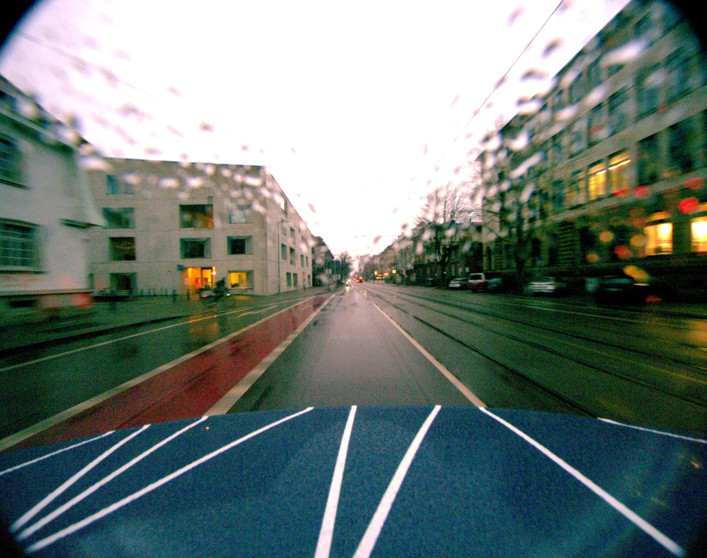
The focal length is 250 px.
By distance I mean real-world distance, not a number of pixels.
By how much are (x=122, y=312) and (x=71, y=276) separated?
281 centimetres

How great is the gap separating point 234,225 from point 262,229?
2.96m

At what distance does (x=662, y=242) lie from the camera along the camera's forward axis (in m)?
17.0

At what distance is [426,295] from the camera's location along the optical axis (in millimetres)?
24030

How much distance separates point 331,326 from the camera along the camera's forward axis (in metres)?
8.94

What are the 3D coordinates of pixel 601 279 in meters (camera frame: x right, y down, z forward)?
(18.98, -0.17, 19.13)

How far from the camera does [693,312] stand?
11096 millimetres

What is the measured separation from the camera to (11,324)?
29.5 feet

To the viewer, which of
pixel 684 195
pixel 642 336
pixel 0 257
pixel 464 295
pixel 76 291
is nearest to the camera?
pixel 642 336

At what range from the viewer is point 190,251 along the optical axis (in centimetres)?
2793

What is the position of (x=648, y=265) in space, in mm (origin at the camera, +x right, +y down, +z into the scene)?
(19182, -1057, 16238)

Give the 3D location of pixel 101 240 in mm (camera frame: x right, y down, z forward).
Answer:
(-26231, -4250, 25751)

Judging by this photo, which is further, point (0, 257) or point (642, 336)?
point (0, 257)

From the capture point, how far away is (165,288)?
85.1ft

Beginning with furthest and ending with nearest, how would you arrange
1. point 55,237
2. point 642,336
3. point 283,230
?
point 283,230
point 55,237
point 642,336

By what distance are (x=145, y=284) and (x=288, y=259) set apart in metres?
15.7

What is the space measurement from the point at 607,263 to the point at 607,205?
4.39 meters

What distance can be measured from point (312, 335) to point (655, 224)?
23.3 metres

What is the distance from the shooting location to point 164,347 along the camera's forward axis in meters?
6.71

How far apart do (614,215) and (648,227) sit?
2.12 meters

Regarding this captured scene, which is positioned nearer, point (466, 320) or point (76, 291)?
point (466, 320)

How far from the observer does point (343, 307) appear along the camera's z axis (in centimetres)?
1450

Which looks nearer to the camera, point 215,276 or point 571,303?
point 571,303
